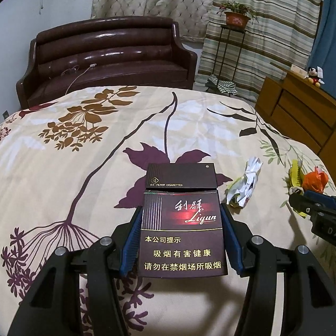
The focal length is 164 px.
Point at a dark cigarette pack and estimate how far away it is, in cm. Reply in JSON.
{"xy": [183, 229], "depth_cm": 10.0}
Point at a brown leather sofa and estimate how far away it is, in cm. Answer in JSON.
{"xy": [109, 58], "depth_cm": 138.9}
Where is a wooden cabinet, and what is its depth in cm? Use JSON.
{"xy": [312, 122], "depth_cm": 100.8}
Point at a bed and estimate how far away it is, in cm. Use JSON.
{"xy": [45, 176], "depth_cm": 15.2}
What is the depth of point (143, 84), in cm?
141.1
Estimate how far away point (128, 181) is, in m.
0.169
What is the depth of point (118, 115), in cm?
25.6
